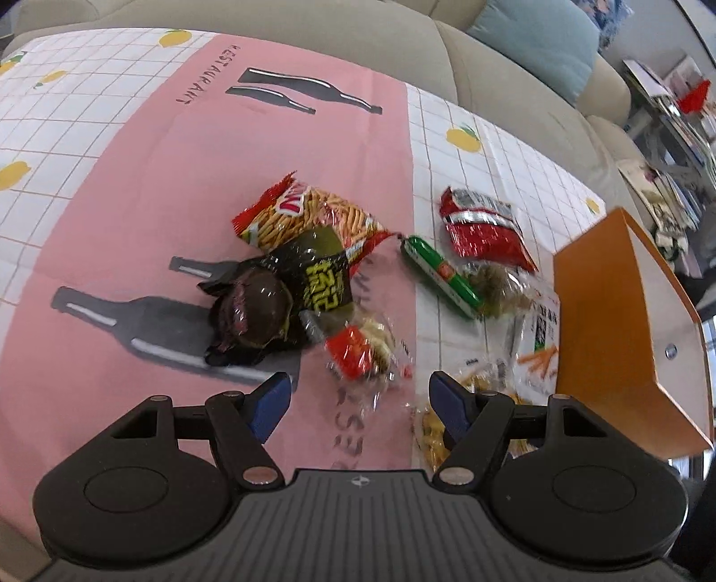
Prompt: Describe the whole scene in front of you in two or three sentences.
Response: A table is covered with a cloth that has a wide pink band with dark bottle drawings and white tiled areas with yellow fruit. Several shiny, colourful packets and a green stick-shaped item are scattered on it, with an open brown box at the right. Your black gripper fingers are at the bottom, and a beige sofa is behind the table.

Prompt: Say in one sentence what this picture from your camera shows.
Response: The picture shows a black gripper over a table with a patterned pink and white cloth, where several wrapped packets lie near an open box.

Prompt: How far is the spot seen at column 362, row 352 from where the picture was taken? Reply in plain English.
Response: I'd estimate 183 mm.

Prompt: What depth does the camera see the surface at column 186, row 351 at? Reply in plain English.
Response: About 178 mm.

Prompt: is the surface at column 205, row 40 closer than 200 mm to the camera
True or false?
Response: false

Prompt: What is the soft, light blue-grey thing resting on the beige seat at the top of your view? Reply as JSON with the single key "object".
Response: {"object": "cushion"}

